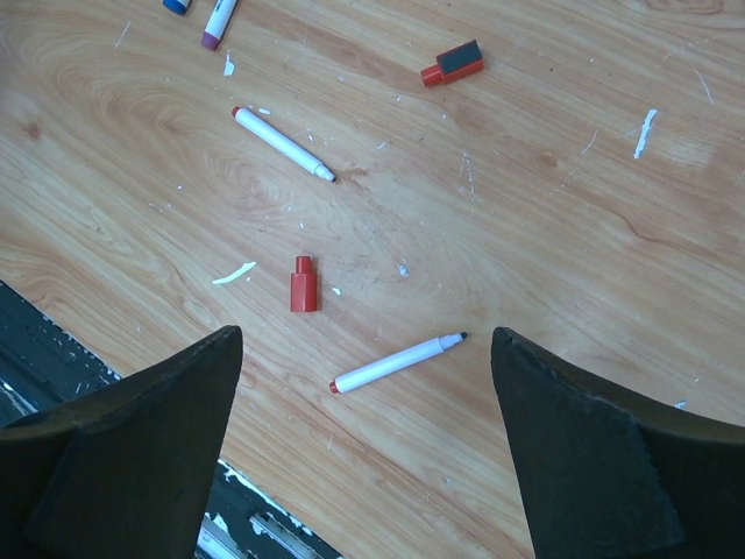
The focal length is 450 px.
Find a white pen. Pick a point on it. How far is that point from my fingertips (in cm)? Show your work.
Where the fingertips would meet: at (349, 336), depth ~ 14.9 cm
White pen: at (402, 360), depth ~ 25.7 cm
Forward = object depth - fingertip depth = 25.7 - 14.9 = 10.8 cm
Right of the fingertips ~ 2.5 cm
Down from the fingertips ~ 2.8 cm
Total distance = sqrt(forward**2 + right**2 + down**2) = sqrt(10.8**2 + 2.5**2 + 2.8**2) = 11.4 cm
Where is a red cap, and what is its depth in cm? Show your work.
Position in the image: (304, 282)
Opposite edges: (303, 256), (303, 311)
Span in pixels = 311 - 256 = 55 px
Real span ~ 3.3 cm
Depth = focal length * real span / span in pixels = 450 * 3.3 / 55 = 27.0 cm
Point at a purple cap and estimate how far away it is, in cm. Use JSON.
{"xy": [211, 41], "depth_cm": 29.4}
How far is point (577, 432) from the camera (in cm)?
8.8
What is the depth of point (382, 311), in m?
0.269
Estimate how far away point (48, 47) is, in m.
0.341
